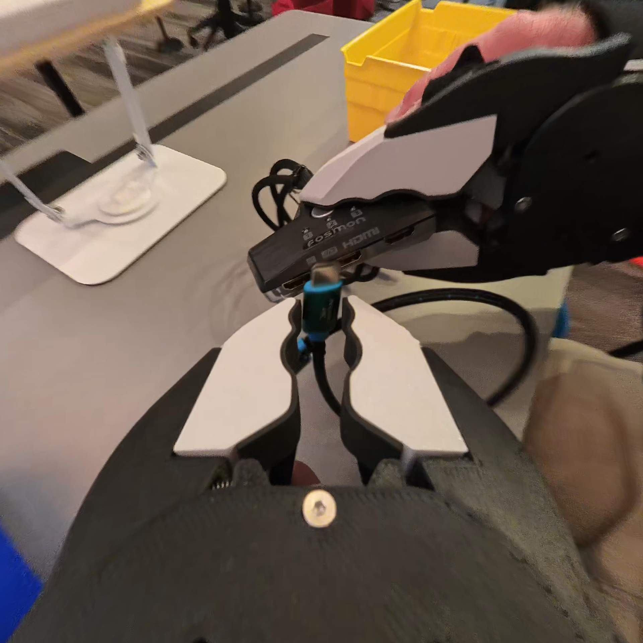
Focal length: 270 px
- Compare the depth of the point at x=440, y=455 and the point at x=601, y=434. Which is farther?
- the point at x=601, y=434
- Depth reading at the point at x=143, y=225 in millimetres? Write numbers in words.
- three hundred twenty-eight millimetres
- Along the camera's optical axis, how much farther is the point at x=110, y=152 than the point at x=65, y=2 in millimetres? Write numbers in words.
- two hundred twelve millimetres
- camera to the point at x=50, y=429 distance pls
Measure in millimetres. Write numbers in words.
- two hundred twenty-two millimetres
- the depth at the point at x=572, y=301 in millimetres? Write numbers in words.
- one thousand fifty-four millimetres
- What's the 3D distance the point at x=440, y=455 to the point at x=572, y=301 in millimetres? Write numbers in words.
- one thousand three hundred eighty millimetres
